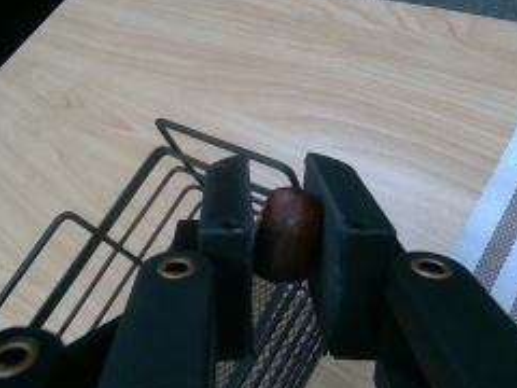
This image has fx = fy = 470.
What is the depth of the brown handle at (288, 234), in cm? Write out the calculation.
Actual size: about 1.8 cm
Edges: (284, 280), (294, 188)
Size in pixels = sqrt((294 - 284)^2 + (280 - 188)^2) = 93 px
Depth = focal length * actual size / size in pixels = 470 * 1.8 / 93 = 9.1 cm
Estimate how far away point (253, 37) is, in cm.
41.3
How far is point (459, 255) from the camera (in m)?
0.262
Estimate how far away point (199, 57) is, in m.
0.423
